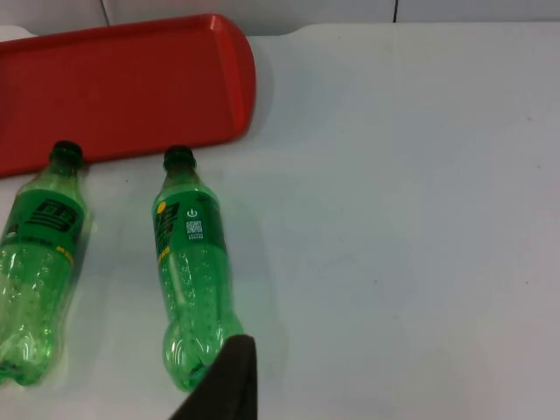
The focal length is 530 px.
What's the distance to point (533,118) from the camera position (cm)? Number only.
58.4
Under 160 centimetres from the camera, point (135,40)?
Yep
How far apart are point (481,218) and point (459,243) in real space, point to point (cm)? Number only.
3.8
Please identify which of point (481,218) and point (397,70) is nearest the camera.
point (481,218)
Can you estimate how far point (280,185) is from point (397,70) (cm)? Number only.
23.5
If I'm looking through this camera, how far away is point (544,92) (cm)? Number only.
61.1
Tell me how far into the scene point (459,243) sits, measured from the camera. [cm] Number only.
48.3
